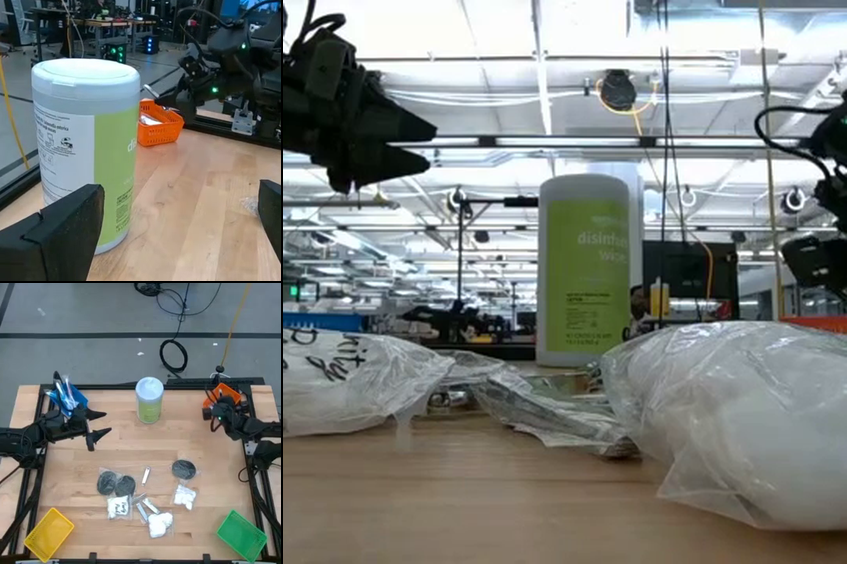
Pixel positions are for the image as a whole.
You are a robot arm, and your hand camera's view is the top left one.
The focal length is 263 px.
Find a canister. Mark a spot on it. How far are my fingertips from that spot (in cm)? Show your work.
Where the fingertips would meet: pixel (180, 188), depth ≈ 11.0 cm
Canister: pixel (85, 152), depth ≈ 24.9 cm
Forward = object depth − fingertip depth = 24.9 − 11.0 = 13.9 cm
Right of the fingertips ≈ -7.7 cm
Down from the fingertips ≈ -1.0 cm
Straight-line distance = √(forward² + right² + down²) = √(13.9² + (-7.7)² + (-1.0)²) = 15.9 cm
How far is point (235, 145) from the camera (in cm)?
63.4
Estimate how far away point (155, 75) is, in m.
4.12
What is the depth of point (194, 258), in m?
0.33
